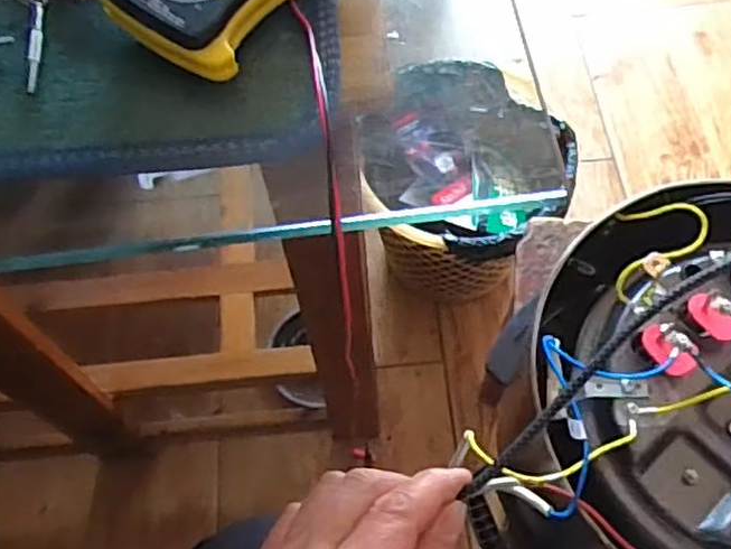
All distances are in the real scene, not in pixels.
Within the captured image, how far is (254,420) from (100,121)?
58.6 centimetres

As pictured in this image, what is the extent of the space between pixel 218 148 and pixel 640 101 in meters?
1.012

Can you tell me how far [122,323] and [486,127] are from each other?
0.551 meters

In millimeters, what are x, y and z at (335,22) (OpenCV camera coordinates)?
(-15, -127, 378)

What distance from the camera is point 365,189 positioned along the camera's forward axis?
82.5 cm

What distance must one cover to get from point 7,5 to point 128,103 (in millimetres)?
90

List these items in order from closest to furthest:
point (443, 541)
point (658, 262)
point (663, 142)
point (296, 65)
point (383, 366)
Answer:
point (443, 541)
point (296, 65)
point (658, 262)
point (383, 366)
point (663, 142)

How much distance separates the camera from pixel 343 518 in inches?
12.14

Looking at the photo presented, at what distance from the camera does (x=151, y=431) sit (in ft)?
2.900

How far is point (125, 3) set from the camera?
0.345m

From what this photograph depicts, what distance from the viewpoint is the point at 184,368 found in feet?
2.705

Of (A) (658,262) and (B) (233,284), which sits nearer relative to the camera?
(A) (658,262)

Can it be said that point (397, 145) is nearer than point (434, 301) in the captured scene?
Yes

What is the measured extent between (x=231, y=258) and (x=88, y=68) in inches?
19.73

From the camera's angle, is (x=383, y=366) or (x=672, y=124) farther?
(x=672, y=124)

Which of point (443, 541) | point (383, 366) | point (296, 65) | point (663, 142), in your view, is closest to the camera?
point (443, 541)

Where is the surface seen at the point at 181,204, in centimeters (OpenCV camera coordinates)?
(-27.8, -10.6, 113.2)

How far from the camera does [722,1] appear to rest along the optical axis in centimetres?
128.9

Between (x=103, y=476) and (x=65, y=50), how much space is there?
70.4cm

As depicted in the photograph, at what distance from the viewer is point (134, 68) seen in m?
0.361

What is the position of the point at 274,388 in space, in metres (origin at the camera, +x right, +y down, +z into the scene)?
(-0.116, 0.145, 0.959)

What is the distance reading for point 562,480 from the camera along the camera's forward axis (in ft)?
1.290

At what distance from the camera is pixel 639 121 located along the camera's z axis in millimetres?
1173
